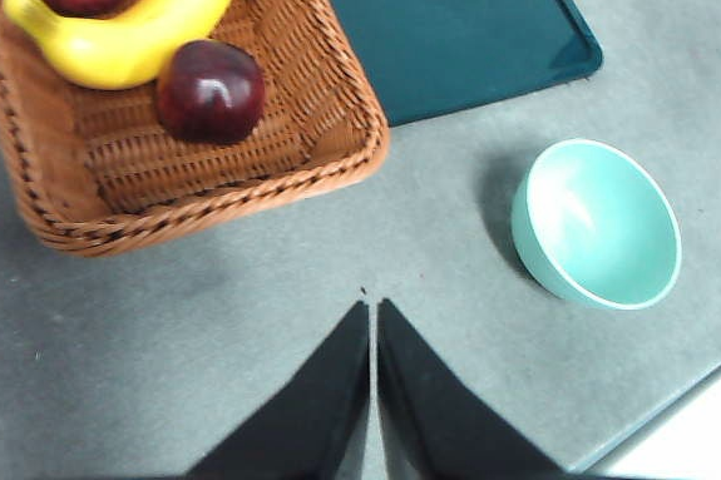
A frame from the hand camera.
how much do we shift the wrist sideways to center the fingers on the dark tray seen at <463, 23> About 0.075 m to the right, I think.
I wonder which is closer to the gripper fingertips, the banana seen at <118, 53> or the bowl seen at <594, 226>. The banana is nearest.
Up or down in my own frame, to aim at the dark tray? Nudge it up.
How far should the hand move laterally to line up with the basket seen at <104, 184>? Looks like 0.156 m to the left.
How far in front of the end effector tip, along its axis, is the basket? The basket: 0.203 m.
